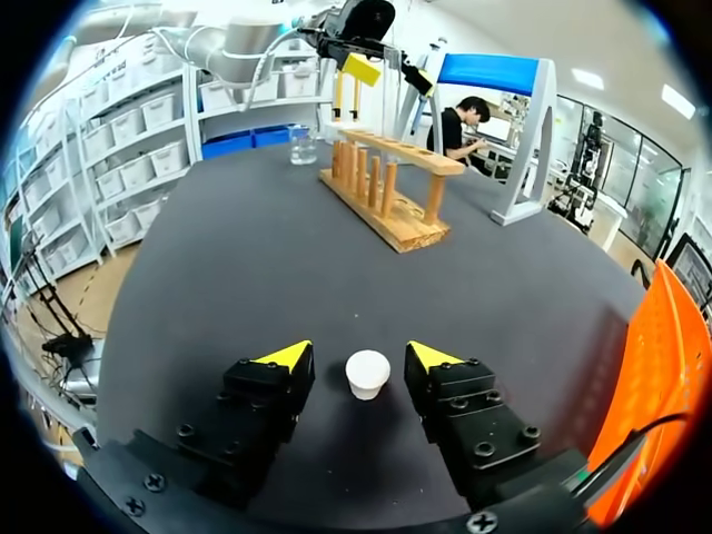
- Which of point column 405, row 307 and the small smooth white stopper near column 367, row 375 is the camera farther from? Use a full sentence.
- Depth comparison of point column 405, row 307 and the small smooth white stopper near column 367, row 375: the farther is point column 405, row 307.
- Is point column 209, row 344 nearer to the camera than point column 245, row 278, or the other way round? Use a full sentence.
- From the camera's viewpoint, the closer of point column 245, row 278 and point column 209, row 344 is point column 209, row 344.
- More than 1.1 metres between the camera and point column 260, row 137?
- yes
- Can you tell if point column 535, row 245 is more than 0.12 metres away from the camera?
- yes
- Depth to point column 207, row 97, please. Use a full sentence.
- The distance between the camera and point column 207, row 97 comes out to 1.143 metres.
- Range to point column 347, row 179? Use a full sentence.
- Seen from the camera, point column 347, row 179 lies at a depth of 0.314 metres.
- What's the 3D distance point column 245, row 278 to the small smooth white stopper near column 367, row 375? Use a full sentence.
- The direct distance between point column 245, row 278 and the small smooth white stopper near column 367, row 375 works out to 0.139 metres.
